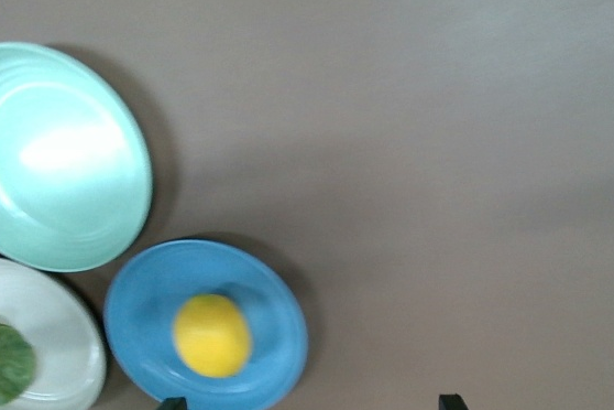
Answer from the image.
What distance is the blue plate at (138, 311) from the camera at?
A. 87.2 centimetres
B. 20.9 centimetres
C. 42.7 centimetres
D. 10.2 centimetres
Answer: C
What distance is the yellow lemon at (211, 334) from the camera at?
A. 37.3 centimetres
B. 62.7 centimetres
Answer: A
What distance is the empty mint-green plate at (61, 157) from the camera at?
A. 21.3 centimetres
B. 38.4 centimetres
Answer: B
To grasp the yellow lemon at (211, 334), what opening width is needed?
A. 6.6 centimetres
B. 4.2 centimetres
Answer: A
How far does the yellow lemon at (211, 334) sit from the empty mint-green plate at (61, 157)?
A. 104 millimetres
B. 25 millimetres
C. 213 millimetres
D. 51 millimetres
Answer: C
